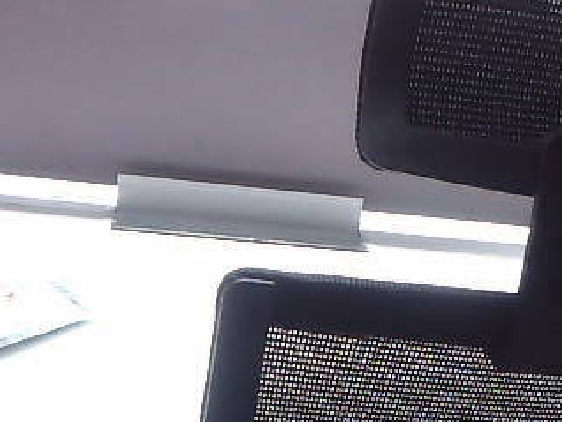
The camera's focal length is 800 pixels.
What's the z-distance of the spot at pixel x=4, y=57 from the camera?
That's 1.147 meters.

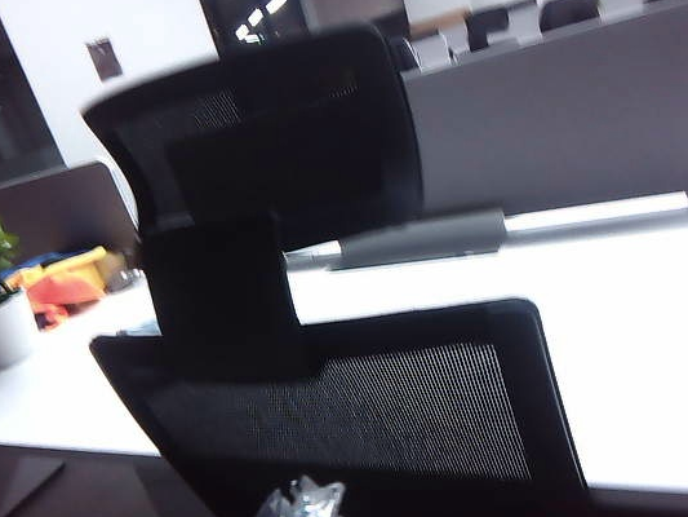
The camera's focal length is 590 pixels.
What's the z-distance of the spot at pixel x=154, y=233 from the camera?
That's 0.452 meters.

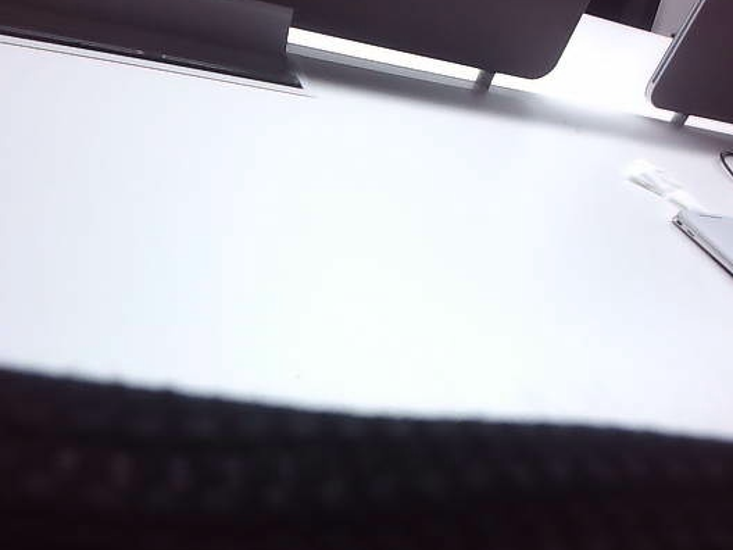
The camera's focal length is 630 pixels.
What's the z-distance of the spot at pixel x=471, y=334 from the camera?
That's 0.447 meters.

